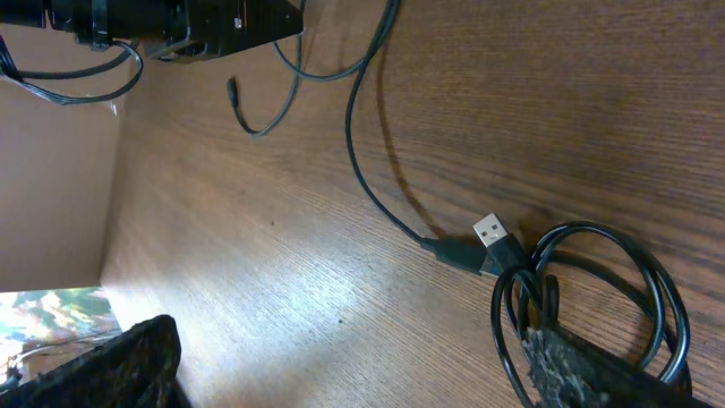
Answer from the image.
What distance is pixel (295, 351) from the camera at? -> 29.7 cm.
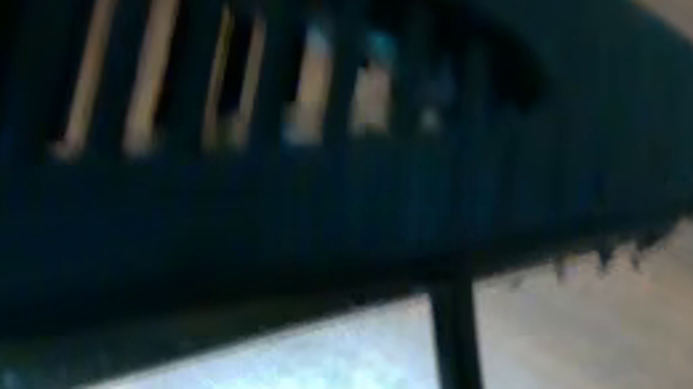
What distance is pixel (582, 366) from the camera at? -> 32.0 cm.
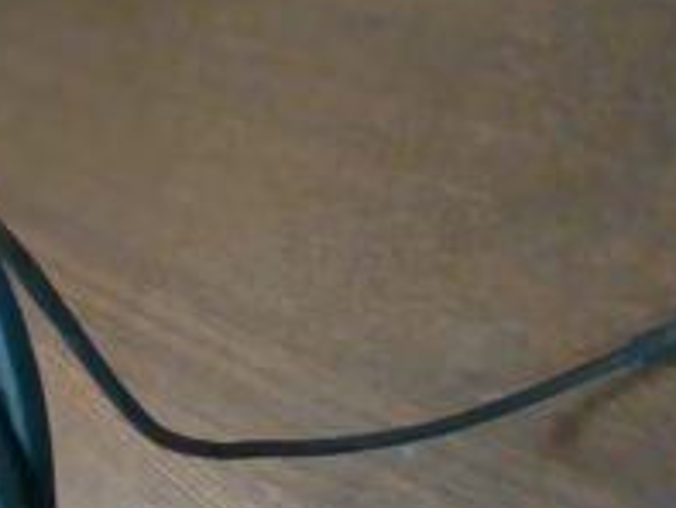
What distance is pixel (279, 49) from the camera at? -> 40.0 cm.
